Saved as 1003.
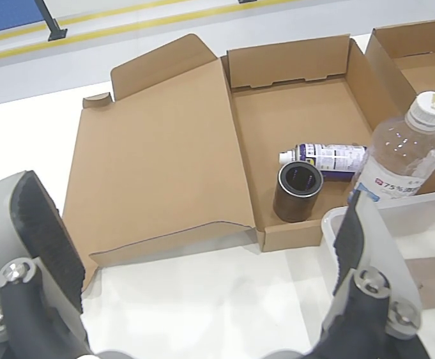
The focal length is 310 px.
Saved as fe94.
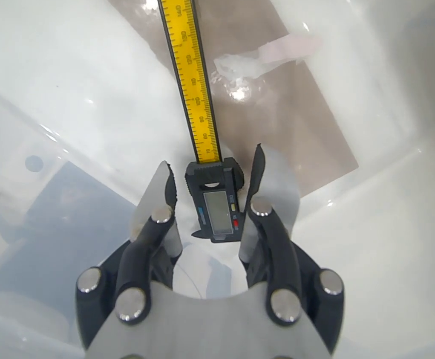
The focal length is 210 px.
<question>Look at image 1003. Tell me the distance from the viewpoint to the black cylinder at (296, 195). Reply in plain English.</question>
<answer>Roughly 35.0 centimeters from the viewpoint.</answer>
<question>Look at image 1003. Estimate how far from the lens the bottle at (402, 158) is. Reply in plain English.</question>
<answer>It's roughly 29.2 centimeters from the lens.</answer>
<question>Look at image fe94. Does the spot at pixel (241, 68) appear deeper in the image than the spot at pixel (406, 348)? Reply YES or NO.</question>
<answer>NO</answer>
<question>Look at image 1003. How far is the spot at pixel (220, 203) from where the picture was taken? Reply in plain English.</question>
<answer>It's 36.6 centimeters away.</answer>
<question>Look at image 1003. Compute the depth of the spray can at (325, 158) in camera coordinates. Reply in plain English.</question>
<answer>Roughly 40.8 centimeters from the viewpoint.</answer>
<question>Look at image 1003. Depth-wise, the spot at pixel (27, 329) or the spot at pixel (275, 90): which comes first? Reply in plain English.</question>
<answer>Pretty sure it's the spot at pixel (27, 329).</answer>
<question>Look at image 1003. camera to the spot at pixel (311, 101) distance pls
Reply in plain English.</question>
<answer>51.9 centimeters, roughly.</answer>
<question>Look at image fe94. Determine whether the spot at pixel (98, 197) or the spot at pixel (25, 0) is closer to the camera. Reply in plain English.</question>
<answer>The spot at pixel (25, 0), it seems.</answer>
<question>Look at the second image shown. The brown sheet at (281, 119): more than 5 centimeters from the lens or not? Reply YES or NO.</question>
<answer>YES</answer>
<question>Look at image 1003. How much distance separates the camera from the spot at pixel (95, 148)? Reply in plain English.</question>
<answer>That's 49.1 centimeters.</answer>
